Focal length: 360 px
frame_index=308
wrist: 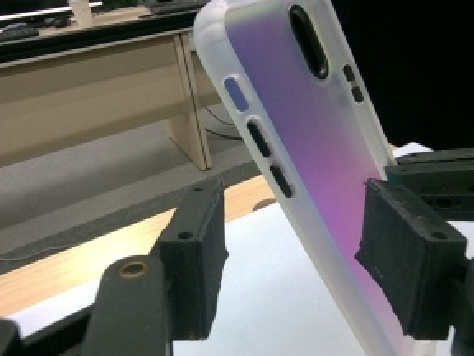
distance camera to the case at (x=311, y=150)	4.5 inches
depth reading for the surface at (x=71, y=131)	60.5 inches
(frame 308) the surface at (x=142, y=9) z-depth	68.2 inches
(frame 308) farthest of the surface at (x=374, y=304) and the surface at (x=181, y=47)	the surface at (x=181, y=47)
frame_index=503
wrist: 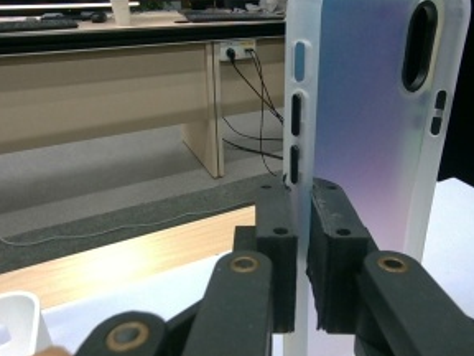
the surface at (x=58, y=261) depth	17.7 inches
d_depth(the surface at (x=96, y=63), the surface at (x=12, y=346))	46.3 inches
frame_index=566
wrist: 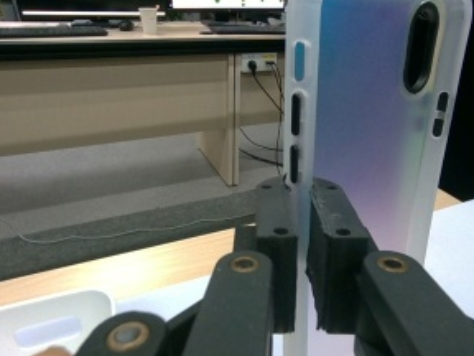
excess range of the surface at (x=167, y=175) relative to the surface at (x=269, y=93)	12.1 inches
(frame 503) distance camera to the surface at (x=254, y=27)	44.8 inches
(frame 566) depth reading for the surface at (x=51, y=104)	56.5 inches
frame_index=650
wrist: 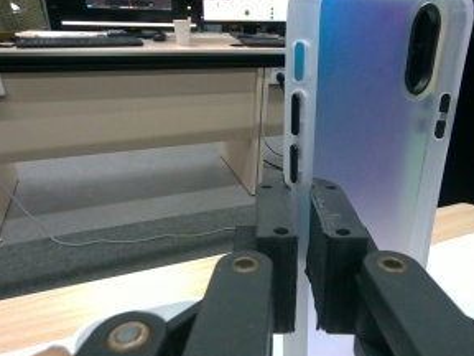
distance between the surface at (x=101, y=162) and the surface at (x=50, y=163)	11.1 inches
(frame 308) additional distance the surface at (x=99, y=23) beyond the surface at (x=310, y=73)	51.9 inches
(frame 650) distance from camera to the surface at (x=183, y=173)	84.8 inches
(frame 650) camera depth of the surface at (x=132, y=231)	64.5 inches
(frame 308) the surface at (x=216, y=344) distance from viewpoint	11.6 inches
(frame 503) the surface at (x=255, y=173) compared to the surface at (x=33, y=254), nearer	the surface at (x=33, y=254)
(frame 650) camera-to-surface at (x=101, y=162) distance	89.4 inches
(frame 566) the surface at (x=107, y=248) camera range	58.6 inches
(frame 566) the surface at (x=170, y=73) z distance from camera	61.2 inches
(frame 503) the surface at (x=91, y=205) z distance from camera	68.0 inches
